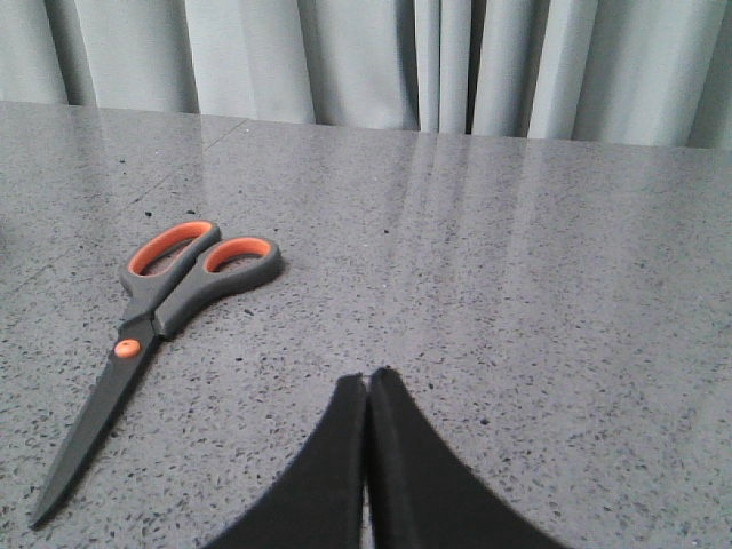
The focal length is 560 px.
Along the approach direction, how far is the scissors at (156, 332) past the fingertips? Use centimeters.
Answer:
Roughly 13.0 centimetres
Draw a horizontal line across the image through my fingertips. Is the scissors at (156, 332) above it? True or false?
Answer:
True
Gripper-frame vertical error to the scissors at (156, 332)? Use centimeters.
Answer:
Down 4.8 centimetres
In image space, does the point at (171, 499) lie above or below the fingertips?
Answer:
Below
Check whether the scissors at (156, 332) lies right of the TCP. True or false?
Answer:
False
